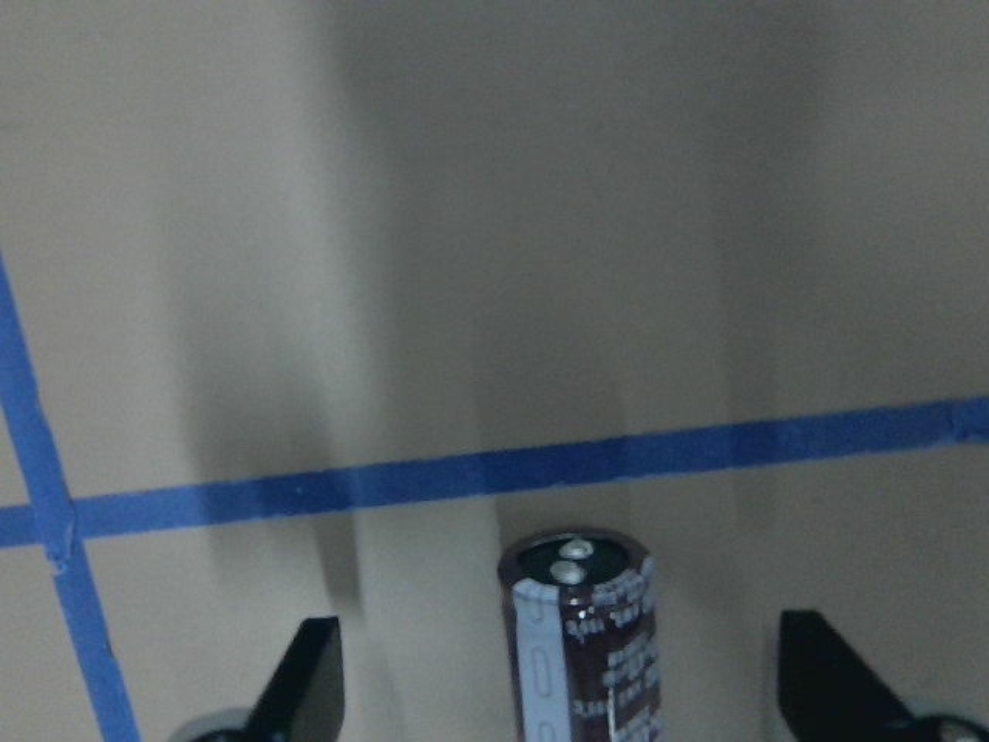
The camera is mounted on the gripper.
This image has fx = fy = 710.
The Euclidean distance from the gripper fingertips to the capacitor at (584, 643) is 0.008 meters.
